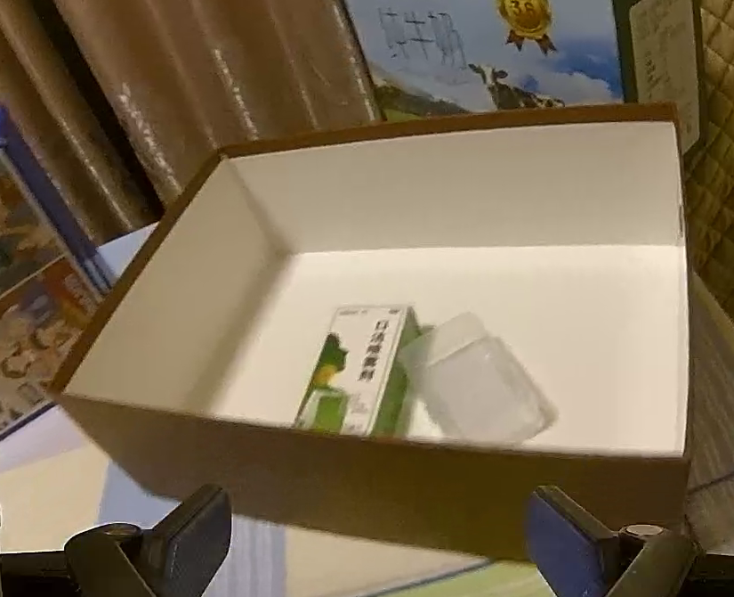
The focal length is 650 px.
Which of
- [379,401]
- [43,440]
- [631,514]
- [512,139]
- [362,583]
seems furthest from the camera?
[43,440]

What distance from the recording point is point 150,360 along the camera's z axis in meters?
0.44

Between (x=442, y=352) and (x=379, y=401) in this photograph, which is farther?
(x=442, y=352)

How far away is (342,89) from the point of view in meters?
1.51

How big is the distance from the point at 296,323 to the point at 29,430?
0.854 ft

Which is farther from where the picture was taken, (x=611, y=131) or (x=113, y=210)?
(x=113, y=210)

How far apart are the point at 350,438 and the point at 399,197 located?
0.866 ft

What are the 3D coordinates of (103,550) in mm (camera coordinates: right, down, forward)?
(-38, 35, 85)

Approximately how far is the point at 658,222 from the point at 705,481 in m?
0.19

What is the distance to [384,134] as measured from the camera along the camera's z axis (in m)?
0.46

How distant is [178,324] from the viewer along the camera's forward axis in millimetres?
469

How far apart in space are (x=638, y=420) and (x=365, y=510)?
0.17 m

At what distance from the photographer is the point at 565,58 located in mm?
420

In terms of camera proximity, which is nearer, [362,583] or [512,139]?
[362,583]

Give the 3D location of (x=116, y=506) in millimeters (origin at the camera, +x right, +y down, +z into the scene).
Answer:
(-181, 147, 438)

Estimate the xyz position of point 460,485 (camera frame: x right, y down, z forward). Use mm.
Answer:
(39, 78, 272)

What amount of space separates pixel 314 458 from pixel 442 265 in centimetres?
24.7

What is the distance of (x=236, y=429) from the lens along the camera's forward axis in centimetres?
29.8

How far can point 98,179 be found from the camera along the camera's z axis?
1.54 m

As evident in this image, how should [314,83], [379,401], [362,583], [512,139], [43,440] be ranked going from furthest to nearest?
[314,83] > [43,440] > [512,139] > [379,401] > [362,583]

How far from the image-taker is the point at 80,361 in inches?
15.15

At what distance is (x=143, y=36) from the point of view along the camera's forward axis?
1.41m

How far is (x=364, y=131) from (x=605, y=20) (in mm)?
182
